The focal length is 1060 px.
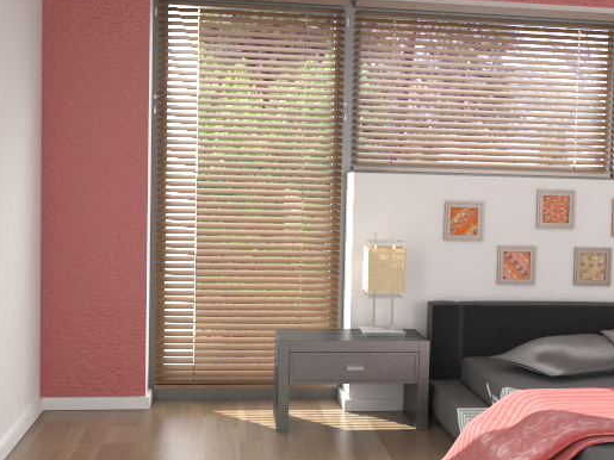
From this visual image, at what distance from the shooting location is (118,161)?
17.3 ft

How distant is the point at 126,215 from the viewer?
5.29 m

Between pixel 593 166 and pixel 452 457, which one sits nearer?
pixel 452 457

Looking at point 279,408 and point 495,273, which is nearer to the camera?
point 279,408

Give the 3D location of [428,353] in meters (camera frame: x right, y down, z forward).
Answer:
(0.57, 0.58, 4.89)

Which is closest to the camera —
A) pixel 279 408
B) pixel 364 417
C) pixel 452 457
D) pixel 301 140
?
pixel 452 457

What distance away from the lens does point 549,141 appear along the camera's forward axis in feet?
18.4

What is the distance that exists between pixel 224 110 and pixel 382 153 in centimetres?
84

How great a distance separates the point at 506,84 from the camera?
5.65 metres

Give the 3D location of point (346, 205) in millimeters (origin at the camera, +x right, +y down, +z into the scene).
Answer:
(208, -128, 5565)

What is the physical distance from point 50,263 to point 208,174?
35.4 inches

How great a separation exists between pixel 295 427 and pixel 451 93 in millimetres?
1932

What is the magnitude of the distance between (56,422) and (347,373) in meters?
1.37

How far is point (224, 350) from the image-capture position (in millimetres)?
5557

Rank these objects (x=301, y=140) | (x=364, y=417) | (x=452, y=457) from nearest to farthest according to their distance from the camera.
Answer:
(x=452, y=457) → (x=364, y=417) → (x=301, y=140)

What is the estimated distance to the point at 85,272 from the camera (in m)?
5.29

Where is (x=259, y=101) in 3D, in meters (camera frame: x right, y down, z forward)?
(-0.24, -0.66, 5.51)

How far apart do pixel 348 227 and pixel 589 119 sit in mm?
1481

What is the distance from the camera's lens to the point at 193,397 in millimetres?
5570

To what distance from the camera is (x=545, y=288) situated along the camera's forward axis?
537 centimetres

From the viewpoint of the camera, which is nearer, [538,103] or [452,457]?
[452,457]

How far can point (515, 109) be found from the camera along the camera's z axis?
559 centimetres

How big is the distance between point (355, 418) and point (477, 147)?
1.58 metres
